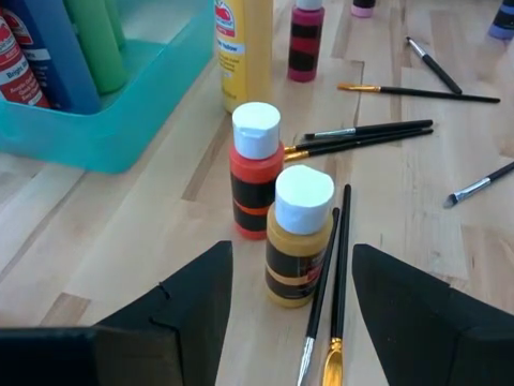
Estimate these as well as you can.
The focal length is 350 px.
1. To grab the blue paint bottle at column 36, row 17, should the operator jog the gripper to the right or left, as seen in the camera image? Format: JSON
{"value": "left"}
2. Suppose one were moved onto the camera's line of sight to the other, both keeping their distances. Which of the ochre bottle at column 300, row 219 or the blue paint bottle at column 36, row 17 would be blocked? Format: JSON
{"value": "the blue paint bottle"}
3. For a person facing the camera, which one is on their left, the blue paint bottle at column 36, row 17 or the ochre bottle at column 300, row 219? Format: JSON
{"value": "the ochre bottle"}
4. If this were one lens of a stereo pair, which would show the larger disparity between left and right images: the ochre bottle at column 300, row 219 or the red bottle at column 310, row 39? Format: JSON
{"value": "the ochre bottle"}
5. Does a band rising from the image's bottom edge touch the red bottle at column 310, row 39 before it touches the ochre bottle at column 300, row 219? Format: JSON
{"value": "no"}
